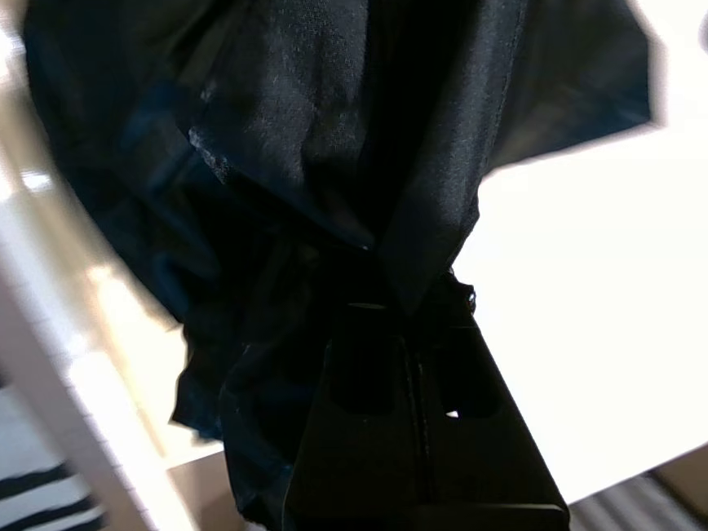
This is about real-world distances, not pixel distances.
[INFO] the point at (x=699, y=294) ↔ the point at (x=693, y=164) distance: 5 inches.
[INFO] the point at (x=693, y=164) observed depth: 14 inches.
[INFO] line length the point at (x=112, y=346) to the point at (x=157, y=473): 4 inches.
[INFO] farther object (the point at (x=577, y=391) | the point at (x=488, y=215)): The point at (x=577, y=391).
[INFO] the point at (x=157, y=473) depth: 13 inches.
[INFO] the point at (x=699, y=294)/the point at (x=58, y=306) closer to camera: The point at (x=58, y=306).
